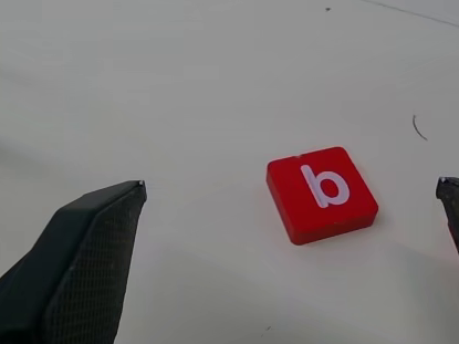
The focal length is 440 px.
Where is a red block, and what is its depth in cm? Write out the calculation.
Position in the image: (324, 200)
Endpoints: (277, 205), (363, 181)
Span in the image = sqrt((363 - 277)^2 + (205 - 181)^2) = 89 px
Real span: about 3.2 cm
Distance = focal length * real span / span in the image = 440 * 3.2 / 89 = 15.8 cm
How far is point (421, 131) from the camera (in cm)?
19.2
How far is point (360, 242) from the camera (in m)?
0.159
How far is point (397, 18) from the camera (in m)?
0.252
